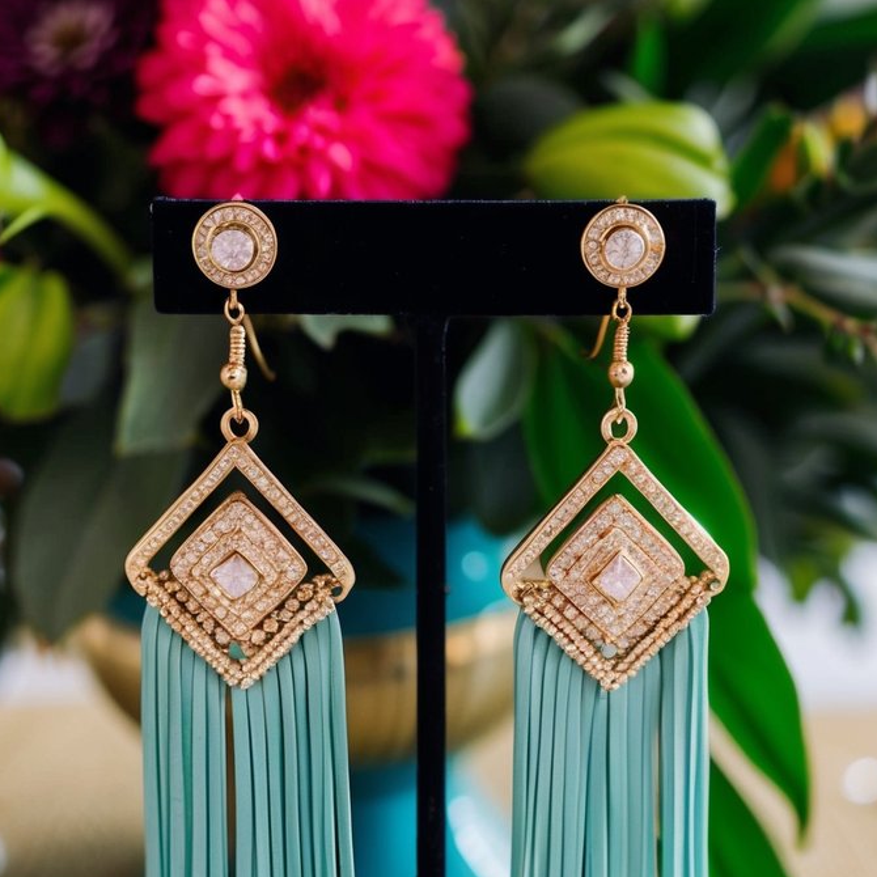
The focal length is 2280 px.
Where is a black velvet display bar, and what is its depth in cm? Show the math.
Location: (437, 259)
Opposite edges: (156, 259), (715, 259)
Size in the image = 715 − 156 = 559 px
Actual size ≈ 6.2 cm
Distance = focal length × actual size ÷ size in the image = 2280 × 6.2 ÷ 559 = 25.3 cm
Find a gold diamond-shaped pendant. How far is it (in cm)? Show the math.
Location: (240, 568)
Opposite edges: (224, 422), (257, 680)
Size in the image = √((257 − 224)² + (680 − 422)²) = 260 px
Actual size ≈ 3.0 cm
Distance = focal length × actual size ÷ size in the image = 2280 × 3.0 ÷ 260 = 26.3 cm
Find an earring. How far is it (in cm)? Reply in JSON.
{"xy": [279, 749], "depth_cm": 26.5}
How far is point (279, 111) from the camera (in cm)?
28.1
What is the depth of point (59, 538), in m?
0.315
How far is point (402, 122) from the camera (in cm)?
28.8
